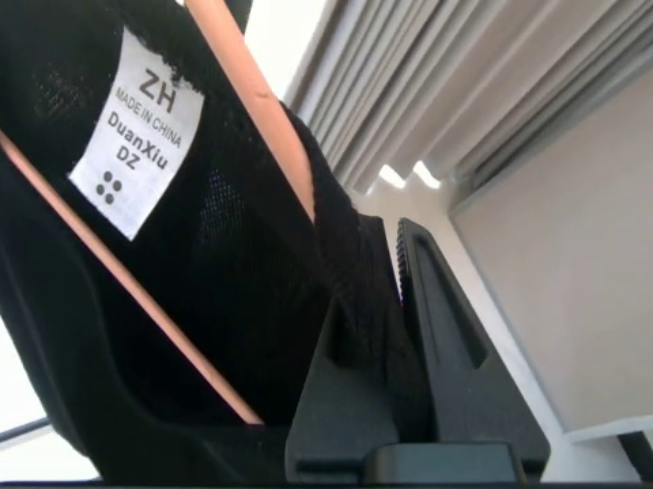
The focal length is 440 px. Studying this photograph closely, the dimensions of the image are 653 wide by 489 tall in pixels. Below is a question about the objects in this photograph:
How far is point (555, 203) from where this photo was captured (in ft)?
3.622

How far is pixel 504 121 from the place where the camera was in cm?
118.9

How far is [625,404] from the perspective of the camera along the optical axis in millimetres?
1023

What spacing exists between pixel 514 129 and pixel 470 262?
0.417 metres

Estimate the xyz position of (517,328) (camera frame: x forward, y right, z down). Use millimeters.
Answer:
(1251, 562, 246)

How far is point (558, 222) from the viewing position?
1.103m

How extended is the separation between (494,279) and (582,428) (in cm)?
46.3

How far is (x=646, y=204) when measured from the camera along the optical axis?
3.039 feet

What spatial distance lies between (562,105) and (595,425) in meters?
0.846

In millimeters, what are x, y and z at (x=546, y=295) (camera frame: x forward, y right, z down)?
(1158, 601, 140)

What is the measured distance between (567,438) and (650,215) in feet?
2.187

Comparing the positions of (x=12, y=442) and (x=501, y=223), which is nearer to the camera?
(x=12, y=442)

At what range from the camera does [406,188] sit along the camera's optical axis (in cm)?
138.5

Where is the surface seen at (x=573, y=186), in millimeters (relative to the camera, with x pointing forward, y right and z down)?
(1062, 622, -145)

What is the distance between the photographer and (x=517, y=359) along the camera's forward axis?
1265 mm

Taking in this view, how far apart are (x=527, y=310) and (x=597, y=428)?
34.5 cm

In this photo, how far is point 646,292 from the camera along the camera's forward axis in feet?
3.113

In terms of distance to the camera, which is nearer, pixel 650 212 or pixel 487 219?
pixel 650 212

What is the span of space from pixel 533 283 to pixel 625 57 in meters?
0.597

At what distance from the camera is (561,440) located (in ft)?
3.890

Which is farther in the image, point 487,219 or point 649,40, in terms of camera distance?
point 487,219
